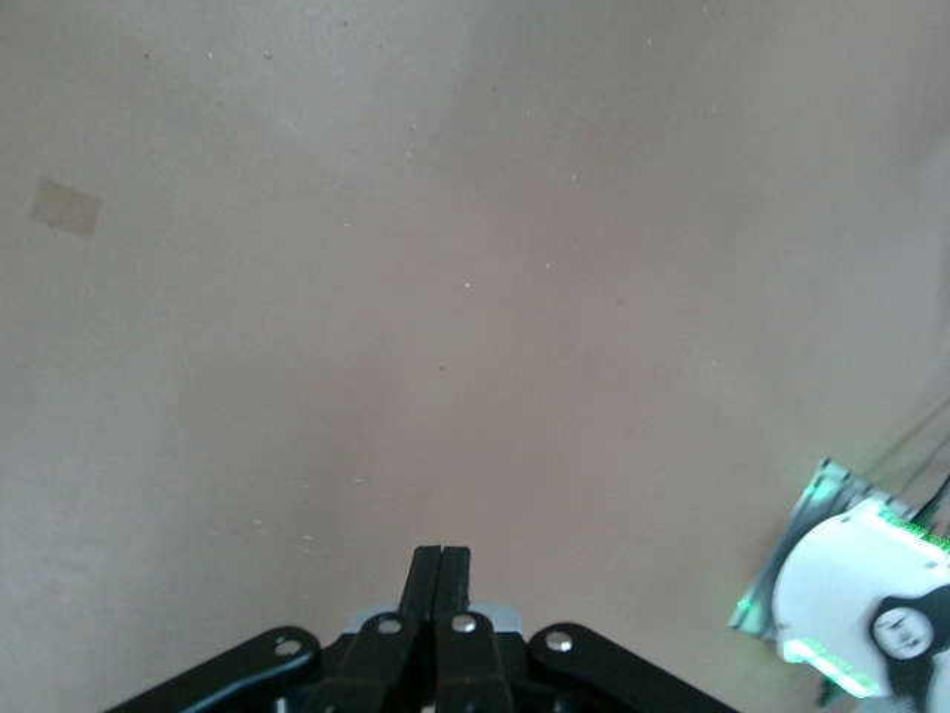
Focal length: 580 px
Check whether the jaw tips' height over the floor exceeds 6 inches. yep
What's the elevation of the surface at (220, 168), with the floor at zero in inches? 0.0
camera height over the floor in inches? 15.4
